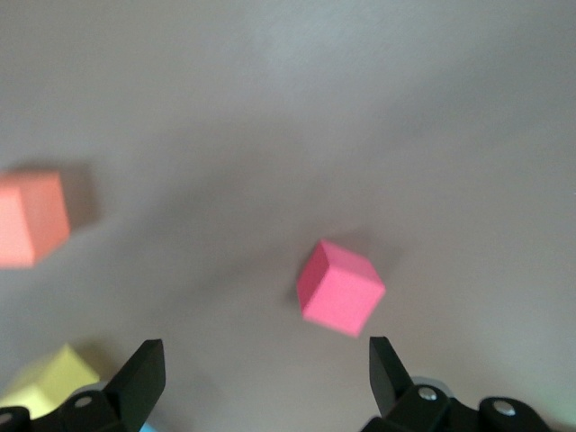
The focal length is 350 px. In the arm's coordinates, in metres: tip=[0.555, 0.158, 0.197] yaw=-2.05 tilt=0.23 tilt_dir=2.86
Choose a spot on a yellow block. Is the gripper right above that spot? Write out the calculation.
Yellow block: pixel (47, 382)
Where the gripper would land: (268, 209)
Error right in the picture ≈ -0.231 m
Error up in the picture ≈ -0.162 m
Picture right, in the arm's axes = (cos(yaw), sin(yaw)) = (cos(-2.05), sin(-2.05)) = (-0.461, -0.887)
Picture up, in the arm's axes = (-sin(yaw), cos(yaw)) = (0.887, -0.461)
Move = error right × picture right + error up × picture up = -0.231 × (-0.461, -0.887) + (-0.162) × (0.887, -0.461) = (-0.037, 0.280) m
Target = tip + move = (0.555, 0.158) + (-0.037, 0.280) = (0.518, 0.438) m
Length of the move = √((-0.037)² + 0.280²) = 0.282 m
Lined up (within 0.02 m)? 0.282 ≥ 0.02, so no
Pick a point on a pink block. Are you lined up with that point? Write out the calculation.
Pink block: pixel (340, 287)
Where the gripper would land: (268, 209)
Error right in the picture ≈ 0.066 m
Error up in the picture ≈ -0.060 m
Picture right, in the arm's axes = (cos(yaw), sin(yaw)) = (cos(-2.05), sin(-2.05)) = (-0.461, -0.887)
Picture up, in the arm's axes = (-sin(yaw), cos(yaw)) = (0.887, -0.461)
Move = error right × picture right + error up × picture up = 0.066 × (-0.461, -0.887) + (-0.060) × (0.887, -0.461) = (-0.084, -0.031) m
Target = tip + move = (0.555, 0.158) + (-0.084, -0.031) = (0.471, 0.127) m
Length of the move = √((-0.084)² + (-0.031)²) = 0.090 m
Lined up (within 0.02 m)? 0.090 ≥ 0.02, so no
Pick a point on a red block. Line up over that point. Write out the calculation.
Red block: pixel (34, 227)
Where the gripper would land: (268, 209)
Error right in the picture ≈ -0.197 m
Error up in the picture ≈ 0.009 m (measured in the arm's xy plane; from this camera angle, the point appears below the landing spot)
Picture right, in the arm's axes = (cos(yaw), sin(yaw)) = (cos(-2.05), sin(-2.05)) = (-0.461, -0.887)
Picture up, in the arm's axes = (-sin(yaw), cos(yaw)) = (0.887, -0.461)
Move = error right × picture right + error up × picture up = -0.197 × (-0.461, -0.887) + 0.009 × (0.887, -0.461) = (0.099, 0.171) m
Target = tip + move = (0.555, 0.158) + (0.099, 0.171) = (0.654, 0.329) m
Length of the move = √(0.099² + 0.171²) = 0.198 m
Lined up already (within 0.02 m)? 0.198 ≥ 0.02, so no
